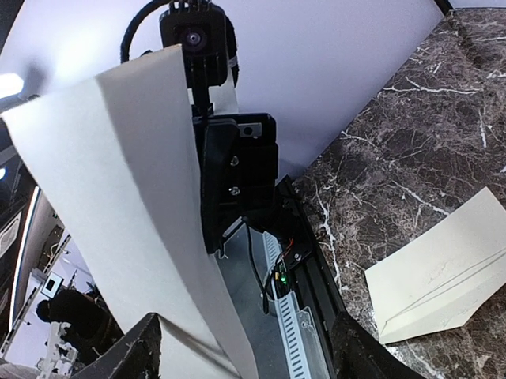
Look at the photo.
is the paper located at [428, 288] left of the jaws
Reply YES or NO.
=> NO
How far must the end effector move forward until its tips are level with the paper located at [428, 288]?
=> Approximately 12.7 centimeters
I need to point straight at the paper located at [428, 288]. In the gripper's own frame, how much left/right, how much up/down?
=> Right by 22.4 centimeters; down by 13.7 centimeters
